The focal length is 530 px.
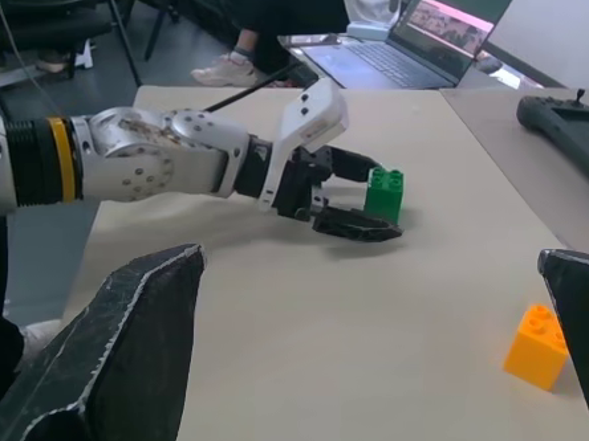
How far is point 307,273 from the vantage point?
1.326 ft

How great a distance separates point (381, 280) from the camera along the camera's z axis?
0.401m

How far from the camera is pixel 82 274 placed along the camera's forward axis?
1.275ft

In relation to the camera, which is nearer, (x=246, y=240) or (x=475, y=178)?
(x=246, y=240)

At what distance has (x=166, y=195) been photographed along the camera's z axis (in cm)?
47.8

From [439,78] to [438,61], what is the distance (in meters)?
0.057

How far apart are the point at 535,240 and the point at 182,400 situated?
0.424m

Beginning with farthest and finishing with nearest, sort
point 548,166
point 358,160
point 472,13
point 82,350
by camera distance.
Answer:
point 472,13
point 548,166
point 358,160
point 82,350

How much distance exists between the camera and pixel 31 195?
351 mm

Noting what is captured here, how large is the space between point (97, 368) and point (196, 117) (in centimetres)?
35.7

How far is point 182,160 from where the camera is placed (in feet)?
1.278

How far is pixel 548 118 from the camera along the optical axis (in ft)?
1.935

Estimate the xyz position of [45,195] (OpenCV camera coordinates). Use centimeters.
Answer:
(-16.2, -1.7, 35.5)

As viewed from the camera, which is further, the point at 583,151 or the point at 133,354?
the point at 583,151

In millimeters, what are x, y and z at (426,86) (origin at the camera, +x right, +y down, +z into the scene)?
(278, -281, 1079)

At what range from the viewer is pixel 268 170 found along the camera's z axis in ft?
1.357

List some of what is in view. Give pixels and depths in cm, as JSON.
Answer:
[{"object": "yellow cube", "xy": [539, 344], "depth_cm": 31.1}, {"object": "laptop", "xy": [426, 27], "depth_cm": 119.5}, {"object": "green cube", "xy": [382, 192], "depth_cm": 43.9}]
